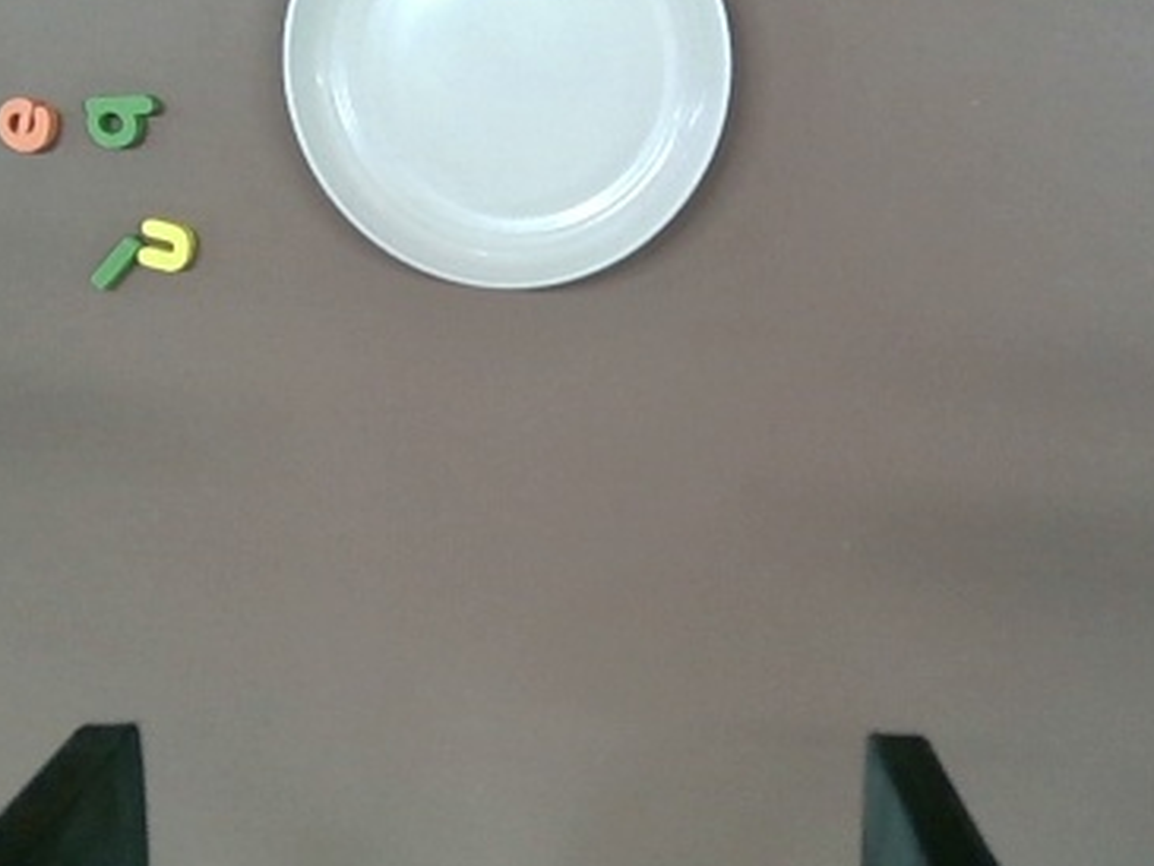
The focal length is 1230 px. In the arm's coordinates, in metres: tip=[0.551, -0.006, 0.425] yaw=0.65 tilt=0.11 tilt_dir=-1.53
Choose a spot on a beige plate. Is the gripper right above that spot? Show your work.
Beige plate: at (510, 61)
Going straight down, the gripper lands at: (619, 262)
Gap right in the picture ≈ -0.049 m
Gap up in the picture ≈ 0.090 m
Picture right, in the arm's axes = (cos(yaw), sin(yaw)) = (cos(0.65), sin(0.65)) = (0.796, 0.605)
Picture up, in the arm's axes = (-sin(yaw), cos(yaw)) = (-0.605, 0.796)
Move = gap right × picture right + gap up × picture up = -0.049 × (0.796, 0.605) + 0.090 × (-0.605, 0.796) = (-0.093, 0.042) m
New position = tip + move = (0.551, -0.006) + (-0.093, 0.042) = (0.458, 0.036) m
Length of the move = √((-0.093)² + 0.042²) = 0.102 m
Lined up (within 0.02 m)? 0.102 ≥ 0.02, so no
